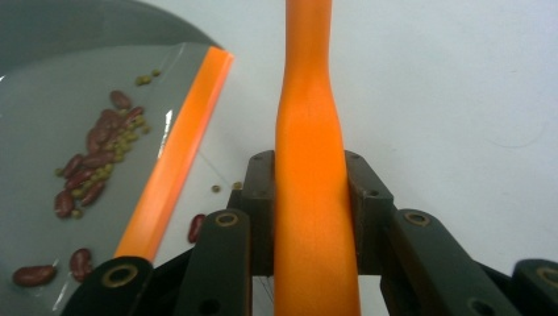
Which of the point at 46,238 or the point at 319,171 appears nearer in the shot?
the point at 319,171

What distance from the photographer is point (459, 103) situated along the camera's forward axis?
187 millimetres

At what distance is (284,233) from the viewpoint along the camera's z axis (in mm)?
79

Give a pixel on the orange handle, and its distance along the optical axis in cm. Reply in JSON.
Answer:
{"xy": [309, 171], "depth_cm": 8.8}

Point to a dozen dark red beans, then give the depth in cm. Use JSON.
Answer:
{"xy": [92, 154], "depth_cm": 16.9}

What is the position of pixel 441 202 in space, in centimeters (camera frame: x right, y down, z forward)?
(9.1, 2.5, 15.9)

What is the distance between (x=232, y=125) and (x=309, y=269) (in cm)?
12.1

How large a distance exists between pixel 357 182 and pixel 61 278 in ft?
0.499

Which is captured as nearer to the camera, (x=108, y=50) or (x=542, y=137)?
(x=542, y=137)

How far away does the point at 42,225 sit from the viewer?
0.496ft

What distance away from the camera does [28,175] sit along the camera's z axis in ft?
0.535

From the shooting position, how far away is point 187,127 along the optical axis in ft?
0.554

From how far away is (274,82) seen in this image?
7.58 inches

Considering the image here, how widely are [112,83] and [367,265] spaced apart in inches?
7.64

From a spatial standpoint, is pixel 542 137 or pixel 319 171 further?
pixel 542 137

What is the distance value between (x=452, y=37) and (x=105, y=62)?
252 mm

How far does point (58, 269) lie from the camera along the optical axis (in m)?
0.142

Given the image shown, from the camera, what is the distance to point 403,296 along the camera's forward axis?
65 mm

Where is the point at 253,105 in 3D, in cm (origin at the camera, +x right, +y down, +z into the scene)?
(-1.6, -3.3, 18.4)
